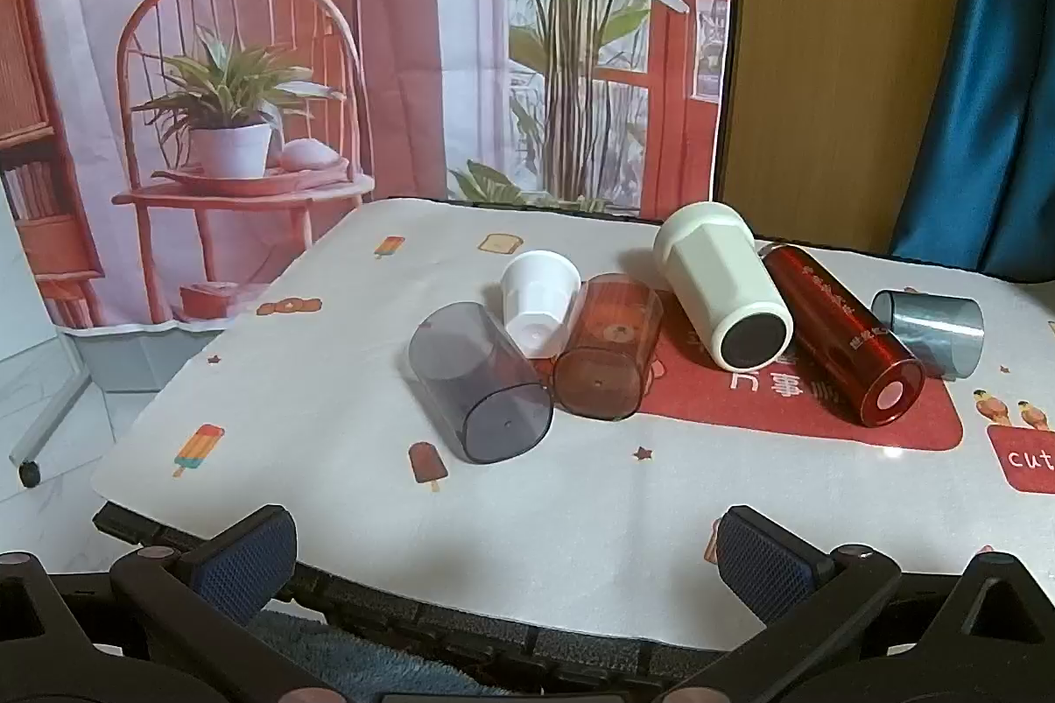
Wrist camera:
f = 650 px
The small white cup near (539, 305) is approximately 5.7 cm in width.
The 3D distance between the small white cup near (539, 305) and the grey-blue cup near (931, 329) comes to 31.3 cm.
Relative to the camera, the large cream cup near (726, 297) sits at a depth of 44.7 cm.
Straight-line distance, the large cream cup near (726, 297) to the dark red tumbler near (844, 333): 9.5 cm.
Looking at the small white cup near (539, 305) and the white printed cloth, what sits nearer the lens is the white printed cloth.
